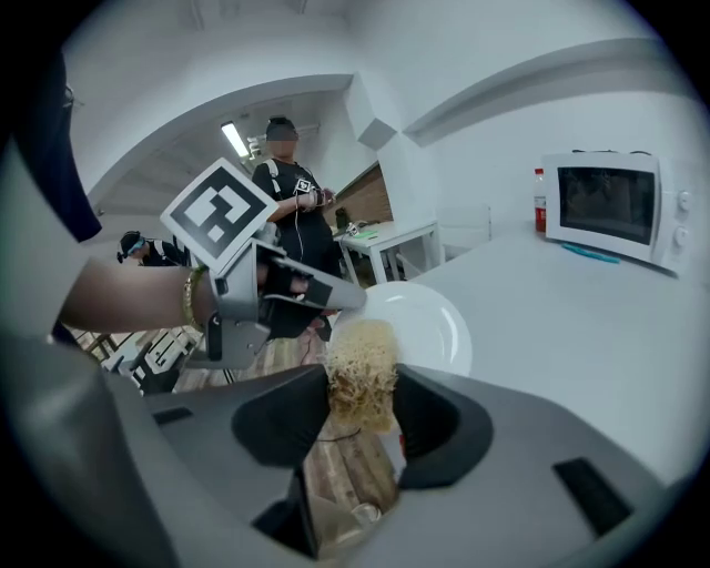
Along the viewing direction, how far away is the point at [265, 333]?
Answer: From the lens, the point at [265, 333] is about 13.5 centimeters away.
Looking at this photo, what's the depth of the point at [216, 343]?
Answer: The distance from the camera to the point at [216, 343] is 10.9 centimeters.
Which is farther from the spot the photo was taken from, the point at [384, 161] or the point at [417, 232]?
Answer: Of the point at [384, 161] and the point at [417, 232], the one farther from the camera is the point at [384, 161].
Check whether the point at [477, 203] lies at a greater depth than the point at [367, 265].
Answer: No
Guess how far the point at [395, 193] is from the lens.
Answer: The point at [395, 193] has a depth from the camera of 144.1 centimeters.
